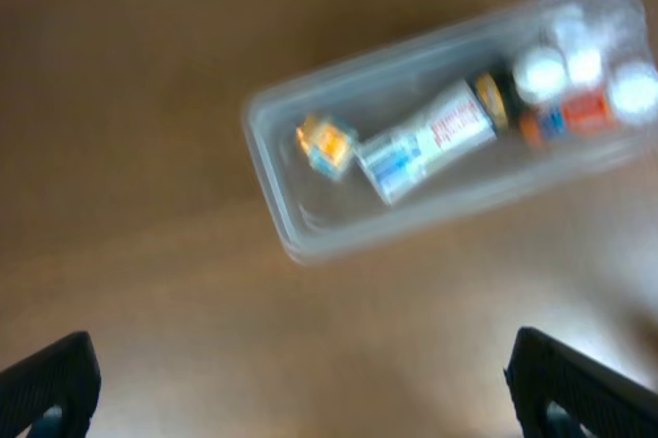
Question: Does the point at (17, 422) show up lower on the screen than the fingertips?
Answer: Yes.

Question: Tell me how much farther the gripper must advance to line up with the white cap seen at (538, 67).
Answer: That'd be 28.2 centimetres.

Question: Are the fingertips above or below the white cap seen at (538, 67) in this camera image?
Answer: In the camera image, the fingertips are below the white cap seen at (538, 67).

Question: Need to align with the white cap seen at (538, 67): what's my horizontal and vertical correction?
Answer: Correction is 18.5 centimetres right and 2.0 centimetres up.

